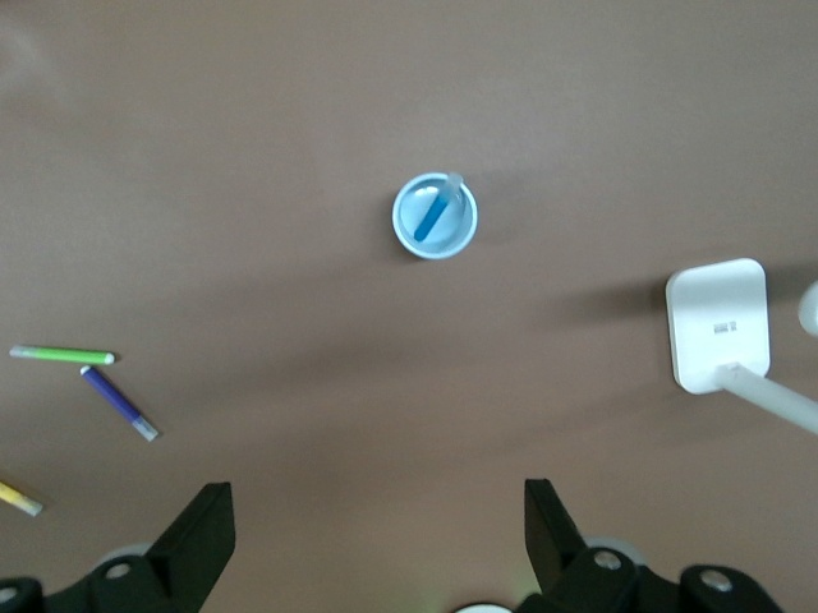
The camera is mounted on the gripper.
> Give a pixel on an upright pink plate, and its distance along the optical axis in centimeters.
I don't see any upright pink plate in this image.
> Going 30cm along the direction the fingers point: short of the blue cup at pixel (435, 217) still? (Y/N)
Y
